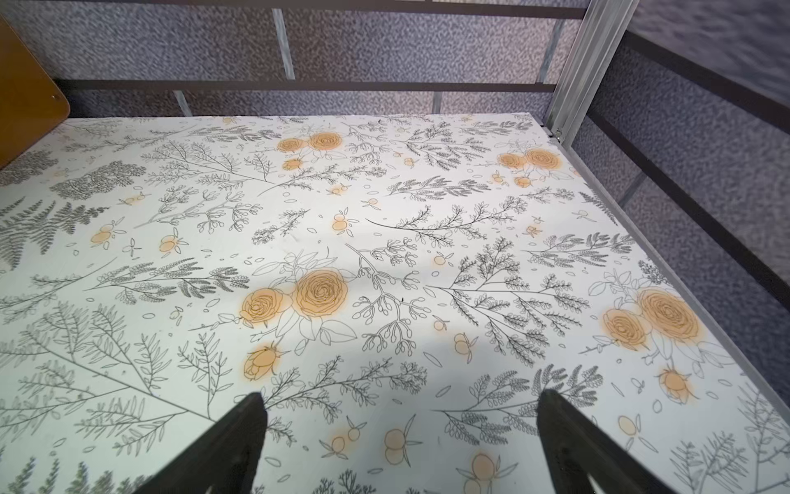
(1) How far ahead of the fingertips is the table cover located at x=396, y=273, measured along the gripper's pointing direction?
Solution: 0.124 m
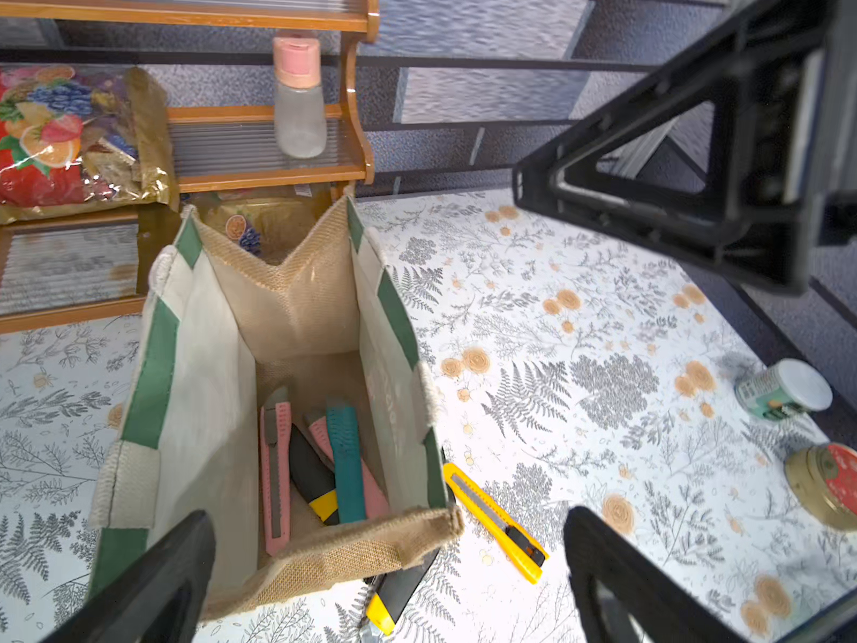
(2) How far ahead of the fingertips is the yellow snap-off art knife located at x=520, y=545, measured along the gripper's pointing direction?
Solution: 0.182 m
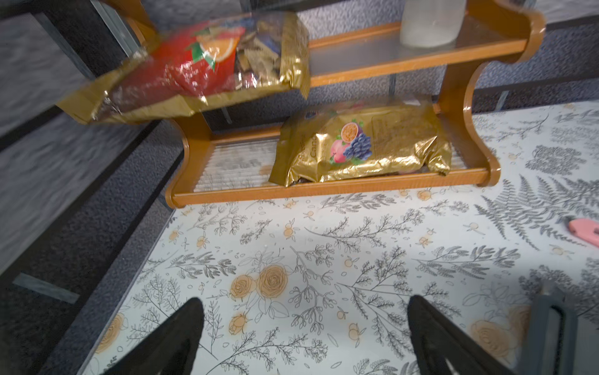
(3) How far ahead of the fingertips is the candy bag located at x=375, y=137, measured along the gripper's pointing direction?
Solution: 0.246 m
